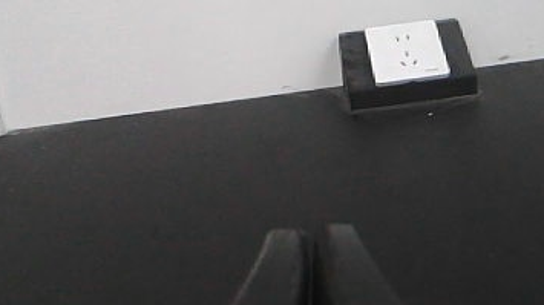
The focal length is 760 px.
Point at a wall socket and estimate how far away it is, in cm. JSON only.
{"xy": [406, 52], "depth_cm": 87.4}
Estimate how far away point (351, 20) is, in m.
0.91
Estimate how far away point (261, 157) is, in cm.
75.7
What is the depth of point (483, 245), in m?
0.56
